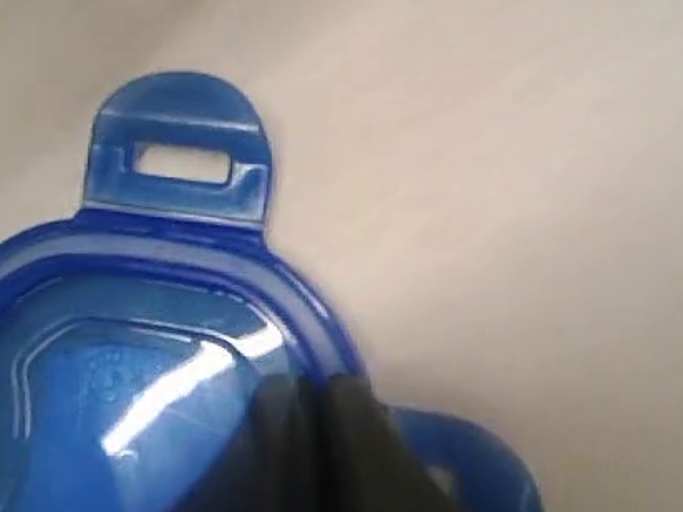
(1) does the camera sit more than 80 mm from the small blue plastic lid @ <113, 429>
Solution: yes
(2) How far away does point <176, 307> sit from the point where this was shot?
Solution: 136 mm
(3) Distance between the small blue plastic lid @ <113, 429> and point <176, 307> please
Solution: 23 mm
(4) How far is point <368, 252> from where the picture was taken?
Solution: 132 mm
